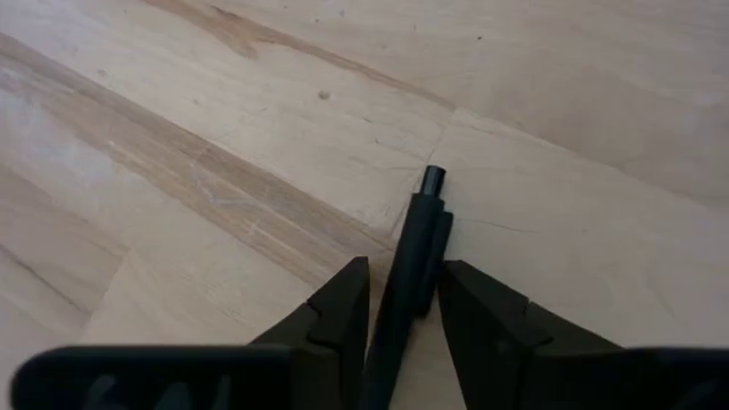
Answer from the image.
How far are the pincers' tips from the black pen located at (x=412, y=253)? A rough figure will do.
around 3 cm
